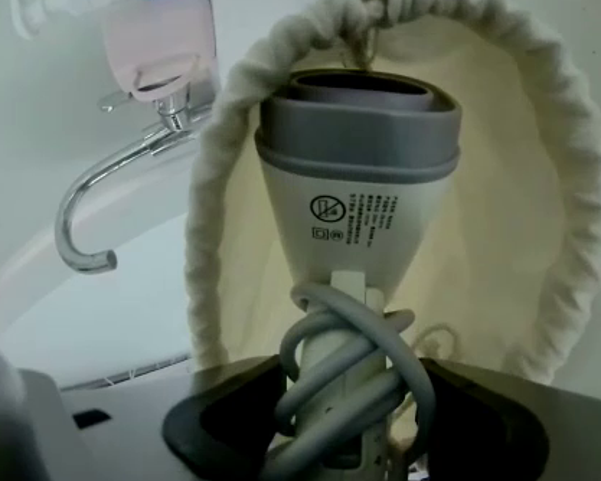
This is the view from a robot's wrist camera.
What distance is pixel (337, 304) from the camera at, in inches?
around 3 in
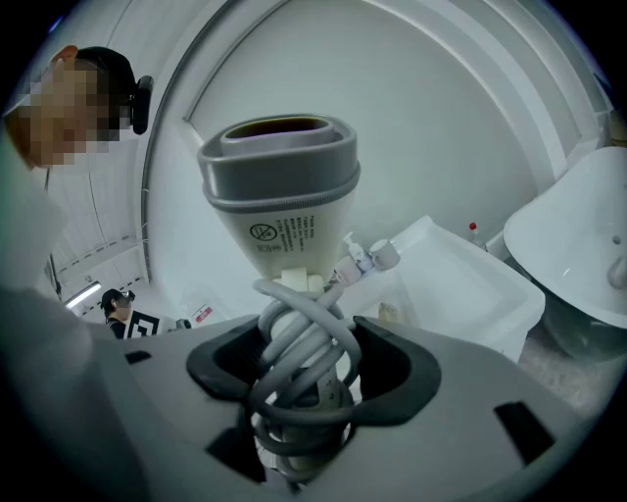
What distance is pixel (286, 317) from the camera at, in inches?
around 3 in
